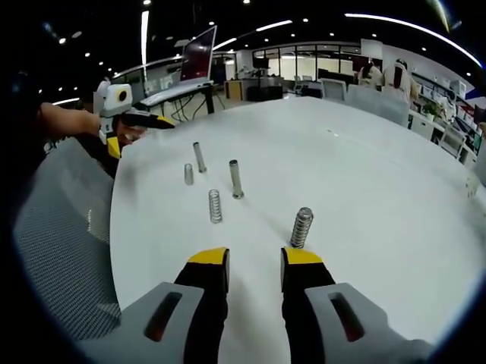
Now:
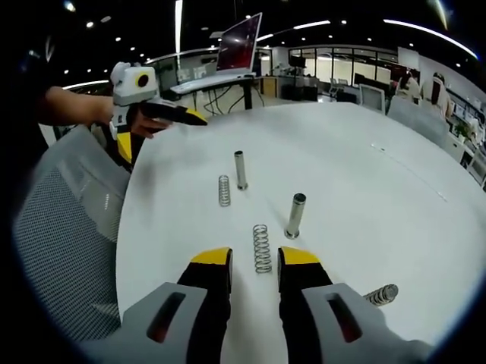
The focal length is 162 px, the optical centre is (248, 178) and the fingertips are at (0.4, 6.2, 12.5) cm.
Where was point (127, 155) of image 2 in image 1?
[117, 154]
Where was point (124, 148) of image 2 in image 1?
[114, 149]
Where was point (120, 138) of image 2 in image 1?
[110, 141]
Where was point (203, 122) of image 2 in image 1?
[173, 126]
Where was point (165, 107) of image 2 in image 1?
[140, 116]
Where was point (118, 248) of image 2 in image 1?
[111, 249]
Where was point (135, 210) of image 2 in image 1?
[124, 212]
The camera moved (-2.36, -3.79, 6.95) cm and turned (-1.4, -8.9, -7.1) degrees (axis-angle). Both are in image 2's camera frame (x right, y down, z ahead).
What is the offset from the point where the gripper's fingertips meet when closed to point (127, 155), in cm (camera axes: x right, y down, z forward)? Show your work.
Match in image 1: (117, 154)
Lens distortion: too large to triangulate
Depth ~ 15.4 cm
Right of the camera ~ -14.8 cm
Down from the camera ~ -2.9 cm
From the fingertips = (right, down, depth) - fingertips = (-14.8, -2.9, 15.4) - (0.4, 6.2, 12.5) = (-15.2, -9.1, 2.9) cm
Between the fingers? no
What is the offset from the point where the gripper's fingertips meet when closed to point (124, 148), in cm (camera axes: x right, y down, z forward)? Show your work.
Match in image 1: (114, 149)
Lens distortion: too large to triangulate
Depth ~ 15.6 cm
Right of the camera ~ -15.7 cm
Down from the camera ~ -3.9 cm
From the fingertips = (right, down, depth) - fingertips = (-15.7, -3.9, 15.6) - (0.4, 6.2, 12.5) = (-16.1, -10.1, 3.1) cm
Between the fingers? no
